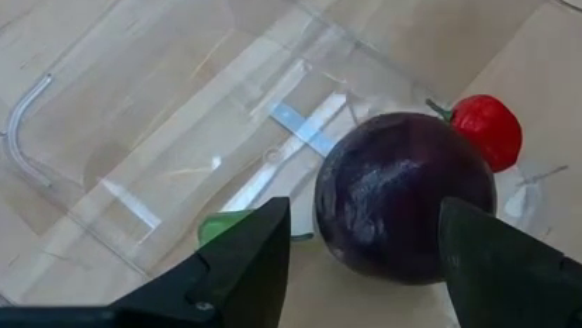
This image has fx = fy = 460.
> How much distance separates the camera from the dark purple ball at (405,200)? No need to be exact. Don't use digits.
Fifteen centimetres.
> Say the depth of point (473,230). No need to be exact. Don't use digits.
Nine centimetres.
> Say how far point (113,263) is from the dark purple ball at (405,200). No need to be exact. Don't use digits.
Thirteen centimetres.
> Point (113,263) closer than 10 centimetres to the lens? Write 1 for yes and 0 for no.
0
